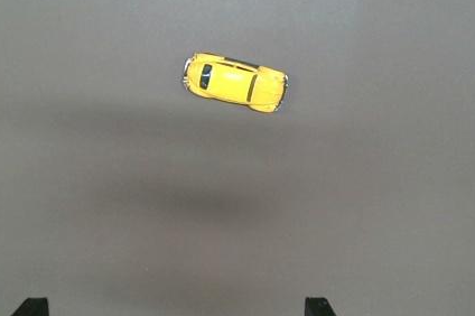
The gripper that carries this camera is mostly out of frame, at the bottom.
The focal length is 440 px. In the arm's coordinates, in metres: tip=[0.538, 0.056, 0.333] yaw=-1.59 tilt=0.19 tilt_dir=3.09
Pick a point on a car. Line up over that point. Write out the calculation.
Car: at (234, 83)
Spot straight below the gripper: (197, 114)
Offset right in the picture: about 0.040 m
Offset up in the picture: about 0.040 m
Picture right, in the arm's axes = (cos(yaw), sin(yaw)) = (cos(-1.59), sin(-1.59)) = (-0.019, -1.000)
Picture up, in the arm's axes = (-sin(yaw), cos(yaw)) = (1.000, -0.019)
Move = offset right * picture right + offset up * picture up = 0.040 * (-0.019, -1.000) + 0.040 * (1.000, -0.019) = (0.039, -0.041) m
New position = tip + move = (0.538, 0.056) + (0.039, -0.041) = (0.577, 0.015) m
Length of the move = sqrt(0.039^2 + (-0.041)^2) = 0.057 m
Lined up to begin with (within 0.02 m)? 0.057 >= 0.02, so no
